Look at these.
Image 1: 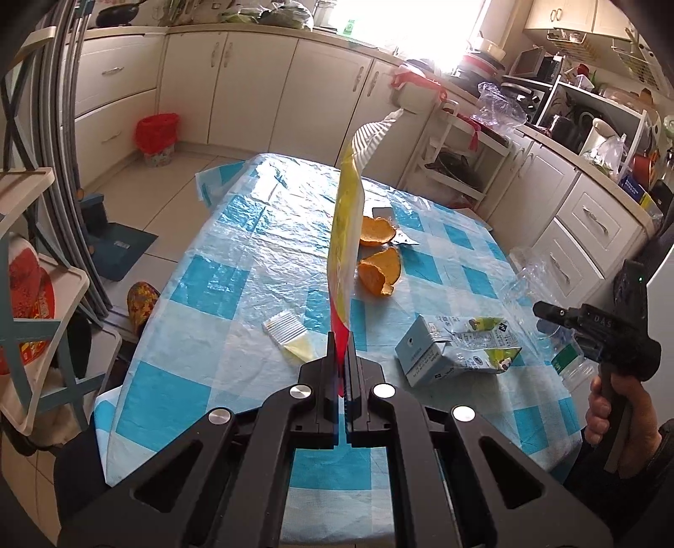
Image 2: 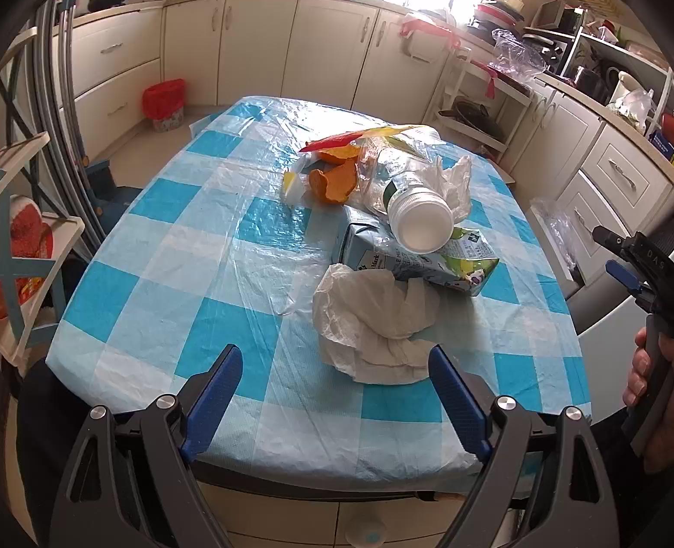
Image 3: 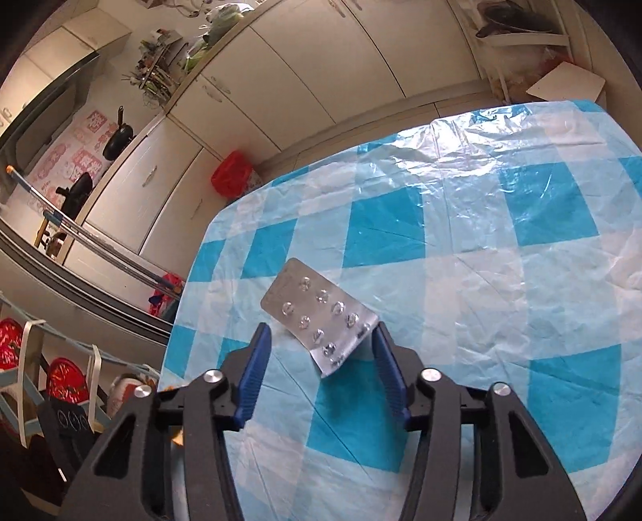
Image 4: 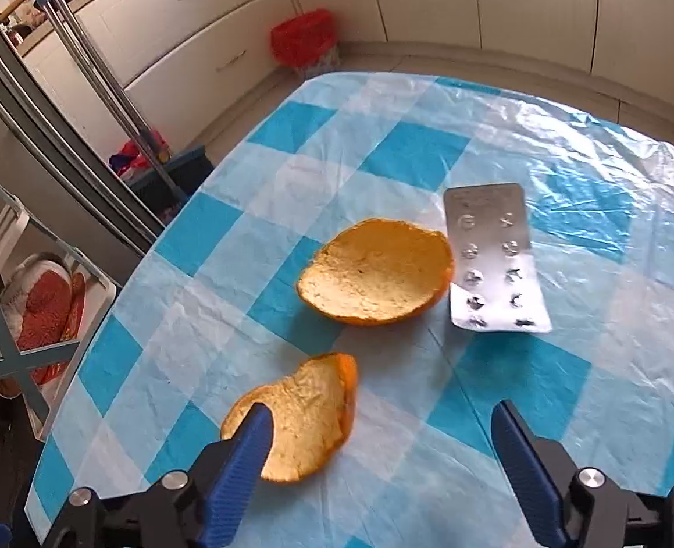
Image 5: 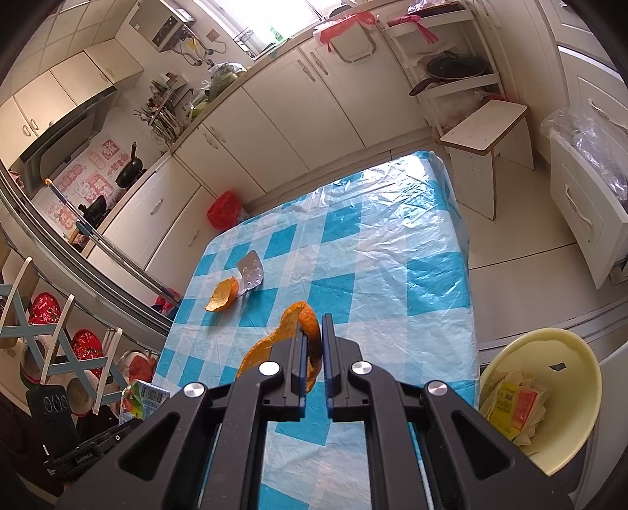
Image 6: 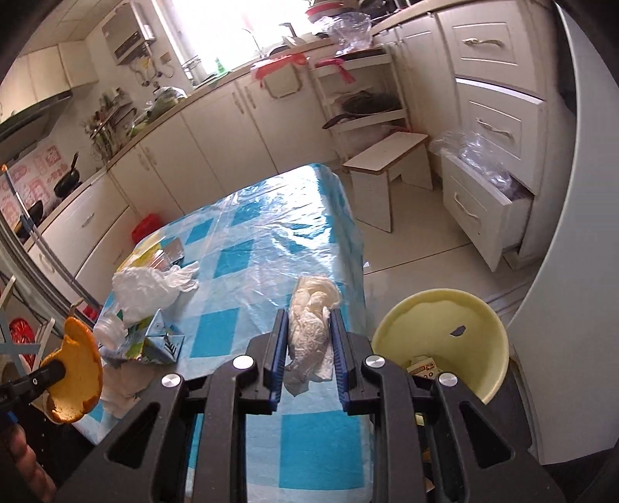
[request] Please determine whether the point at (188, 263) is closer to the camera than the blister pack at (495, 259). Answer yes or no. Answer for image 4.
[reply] no
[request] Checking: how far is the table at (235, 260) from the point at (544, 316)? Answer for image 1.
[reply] Estimated: 322 mm.
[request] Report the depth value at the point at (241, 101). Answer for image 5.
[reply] Somewhere near 1039 mm.
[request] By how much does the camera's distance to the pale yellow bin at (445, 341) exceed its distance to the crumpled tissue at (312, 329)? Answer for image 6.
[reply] The pale yellow bin at (445, 341) is 311 mm farther back.
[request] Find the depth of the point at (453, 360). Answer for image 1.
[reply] The point at (453, 360) sits about 165 mm away.
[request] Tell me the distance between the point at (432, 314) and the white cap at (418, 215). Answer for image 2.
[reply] About 78 mm apart.
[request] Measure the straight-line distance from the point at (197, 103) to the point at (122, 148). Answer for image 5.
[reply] Somewhere around 990 mm.
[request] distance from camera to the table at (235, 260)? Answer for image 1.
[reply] 231 mm or so.
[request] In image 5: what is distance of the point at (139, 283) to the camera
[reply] The point at (139, 283) sits about 1061 mm away.
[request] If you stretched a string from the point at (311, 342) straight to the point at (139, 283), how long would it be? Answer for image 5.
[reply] Approximately 1345 mm.
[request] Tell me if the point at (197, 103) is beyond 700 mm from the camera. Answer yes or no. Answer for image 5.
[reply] yes
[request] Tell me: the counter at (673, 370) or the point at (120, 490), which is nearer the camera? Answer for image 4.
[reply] That's the counter at (673, 370).
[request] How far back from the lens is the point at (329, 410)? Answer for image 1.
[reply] Somewhere near 73 mm.
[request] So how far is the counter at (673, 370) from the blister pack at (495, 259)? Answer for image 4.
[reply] Best guess: 104 mm.
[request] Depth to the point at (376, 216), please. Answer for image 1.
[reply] It's roughly 354 mm from the lens.
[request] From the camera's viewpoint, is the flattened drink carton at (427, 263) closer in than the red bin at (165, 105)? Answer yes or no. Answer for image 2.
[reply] yes
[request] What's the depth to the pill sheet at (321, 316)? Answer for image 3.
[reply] The depth is 141 mm.
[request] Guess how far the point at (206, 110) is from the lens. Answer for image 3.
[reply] Around 1015 mm.
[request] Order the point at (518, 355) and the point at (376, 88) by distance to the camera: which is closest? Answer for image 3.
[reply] It's the point at (518, 355).
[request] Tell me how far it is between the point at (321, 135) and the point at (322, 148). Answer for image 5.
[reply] Somewhere around 81 mm.
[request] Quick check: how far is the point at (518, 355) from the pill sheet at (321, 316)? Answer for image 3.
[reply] Roughly 108 mm in a straight line.
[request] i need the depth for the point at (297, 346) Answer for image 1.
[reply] The camera is 192 mm from the point at (297, 346).
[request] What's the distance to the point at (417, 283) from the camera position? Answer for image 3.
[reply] Somewhere near 124 mm.
